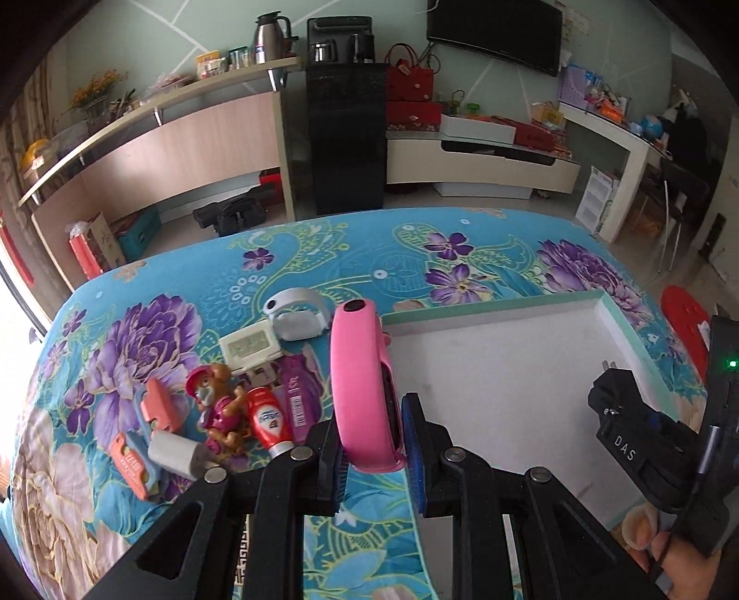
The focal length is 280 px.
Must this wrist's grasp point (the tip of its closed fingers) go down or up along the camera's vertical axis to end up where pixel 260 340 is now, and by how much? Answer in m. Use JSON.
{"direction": "up", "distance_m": 0.021}

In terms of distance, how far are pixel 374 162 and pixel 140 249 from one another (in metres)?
1.289

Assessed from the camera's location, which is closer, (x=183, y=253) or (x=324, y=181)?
(x=183, y=253)

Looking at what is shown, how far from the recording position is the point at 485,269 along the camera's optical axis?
12.95 inches

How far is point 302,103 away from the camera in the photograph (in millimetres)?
1024

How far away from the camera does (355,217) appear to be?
0.391 meters

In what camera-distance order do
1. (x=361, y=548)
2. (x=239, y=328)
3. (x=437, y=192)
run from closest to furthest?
(x=361, y=548) < (x=239, y=328) < (x=437, y=192)

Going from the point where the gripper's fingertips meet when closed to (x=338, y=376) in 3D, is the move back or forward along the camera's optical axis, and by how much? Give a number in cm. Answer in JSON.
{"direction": "back", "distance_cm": 4.4}

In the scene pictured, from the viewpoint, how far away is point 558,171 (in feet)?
4.227

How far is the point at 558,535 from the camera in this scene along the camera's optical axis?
0.041 m

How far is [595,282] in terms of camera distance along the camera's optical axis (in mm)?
321

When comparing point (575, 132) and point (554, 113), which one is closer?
point (554, 113)

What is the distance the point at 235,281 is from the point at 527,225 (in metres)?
0.443

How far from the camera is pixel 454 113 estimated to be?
48.65 inches

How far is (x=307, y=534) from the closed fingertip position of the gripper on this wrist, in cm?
12.2

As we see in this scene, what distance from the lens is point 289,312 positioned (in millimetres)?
285

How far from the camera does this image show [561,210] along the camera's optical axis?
145.1cm

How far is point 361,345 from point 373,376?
0.010m

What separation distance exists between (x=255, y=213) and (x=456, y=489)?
3.985 feet

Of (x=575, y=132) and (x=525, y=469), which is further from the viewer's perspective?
(x=575, y=132)

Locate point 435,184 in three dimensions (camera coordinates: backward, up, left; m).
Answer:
(-1.419, 0.786, -0.336)

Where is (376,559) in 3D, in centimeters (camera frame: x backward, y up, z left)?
(-14.4, -15.8, -0.1)

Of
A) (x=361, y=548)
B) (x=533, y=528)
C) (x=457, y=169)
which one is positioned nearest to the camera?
(x=533, y=528)

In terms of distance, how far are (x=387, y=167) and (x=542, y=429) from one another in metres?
1.258

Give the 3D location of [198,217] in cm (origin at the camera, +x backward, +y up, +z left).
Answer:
(-103.0, 48.8, 79.3)

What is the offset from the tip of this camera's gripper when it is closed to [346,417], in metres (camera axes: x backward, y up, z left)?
(0.047, 0.007, 0.008)

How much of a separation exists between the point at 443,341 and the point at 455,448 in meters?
0.188
